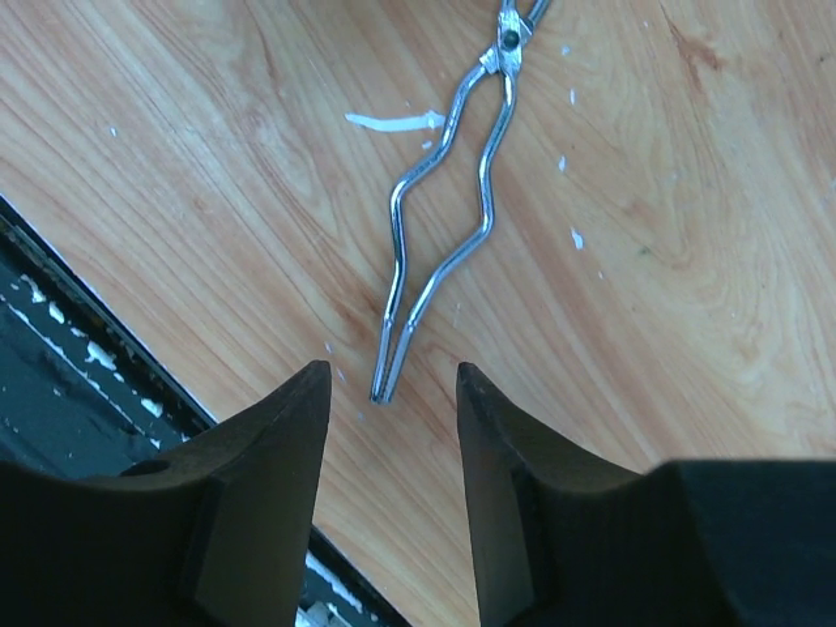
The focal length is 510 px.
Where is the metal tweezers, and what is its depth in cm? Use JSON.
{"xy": [515, 32], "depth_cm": 15.5}
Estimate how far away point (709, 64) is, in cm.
16.7
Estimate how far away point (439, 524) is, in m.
0.19
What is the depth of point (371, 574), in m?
0.20
